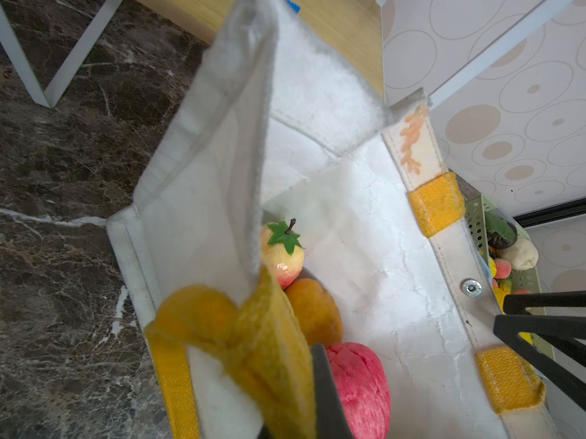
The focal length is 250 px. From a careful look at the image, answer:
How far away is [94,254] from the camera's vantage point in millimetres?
232

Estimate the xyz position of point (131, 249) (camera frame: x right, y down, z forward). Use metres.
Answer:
(-0.152, 0.026, 0.237)

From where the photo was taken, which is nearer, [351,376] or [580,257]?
[351,376]

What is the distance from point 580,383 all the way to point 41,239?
0.41 m

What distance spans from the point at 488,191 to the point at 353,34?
0.70m

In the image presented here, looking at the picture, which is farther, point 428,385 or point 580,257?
point 580,257

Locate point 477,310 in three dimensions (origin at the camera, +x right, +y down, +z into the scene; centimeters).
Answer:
(15.1, 6.9, 19.4)

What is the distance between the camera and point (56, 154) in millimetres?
240

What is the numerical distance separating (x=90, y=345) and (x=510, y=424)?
1.126ft

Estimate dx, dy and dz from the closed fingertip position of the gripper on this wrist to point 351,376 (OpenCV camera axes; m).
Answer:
(0.038, 0.051, 0.073)

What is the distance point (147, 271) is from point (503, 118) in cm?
70.4

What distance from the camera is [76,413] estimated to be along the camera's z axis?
0.20m

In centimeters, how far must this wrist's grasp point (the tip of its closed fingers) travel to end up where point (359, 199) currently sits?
13.2

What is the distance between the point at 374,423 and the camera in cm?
15.8

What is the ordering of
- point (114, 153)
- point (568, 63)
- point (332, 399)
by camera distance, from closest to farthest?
point (332, 399) < point (114, 153) < point (568, 63)

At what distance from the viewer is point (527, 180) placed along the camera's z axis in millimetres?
644

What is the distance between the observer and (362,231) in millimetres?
211

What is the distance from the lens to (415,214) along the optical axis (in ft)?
0.60

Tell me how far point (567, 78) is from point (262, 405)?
68.7 cm

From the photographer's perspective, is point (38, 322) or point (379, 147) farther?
point (38, 322)

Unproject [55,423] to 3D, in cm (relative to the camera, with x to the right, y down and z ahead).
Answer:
(-17.9, 14.4, 19.2)

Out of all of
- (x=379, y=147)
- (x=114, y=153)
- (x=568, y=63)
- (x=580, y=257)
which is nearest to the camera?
(x=379, y=147)

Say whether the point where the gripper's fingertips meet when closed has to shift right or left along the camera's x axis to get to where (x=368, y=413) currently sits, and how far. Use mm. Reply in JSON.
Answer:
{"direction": "right", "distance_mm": 47}

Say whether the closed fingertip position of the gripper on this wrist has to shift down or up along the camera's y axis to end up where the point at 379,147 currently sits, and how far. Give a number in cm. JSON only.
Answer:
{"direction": "up", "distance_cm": 9.7}

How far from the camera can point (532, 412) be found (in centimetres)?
17.4

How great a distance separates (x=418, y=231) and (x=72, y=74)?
371 mm

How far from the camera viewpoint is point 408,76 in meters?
0.48
